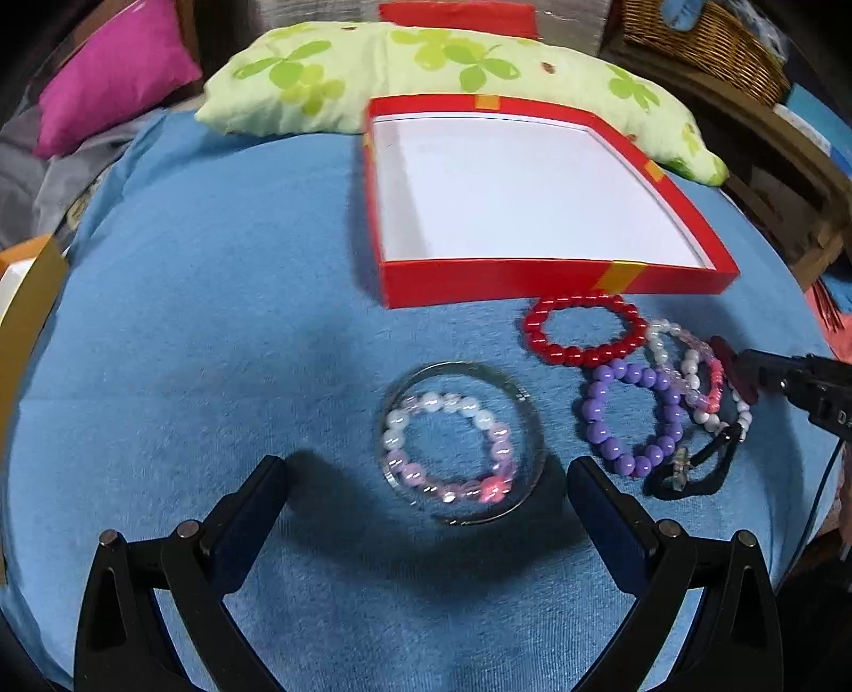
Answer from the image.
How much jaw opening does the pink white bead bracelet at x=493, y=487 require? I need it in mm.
47
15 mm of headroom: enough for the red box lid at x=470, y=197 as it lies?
no
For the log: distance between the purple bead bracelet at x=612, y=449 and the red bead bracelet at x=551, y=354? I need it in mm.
49
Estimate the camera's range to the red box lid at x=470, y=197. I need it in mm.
199
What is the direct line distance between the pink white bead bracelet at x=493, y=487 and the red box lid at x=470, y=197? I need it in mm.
181
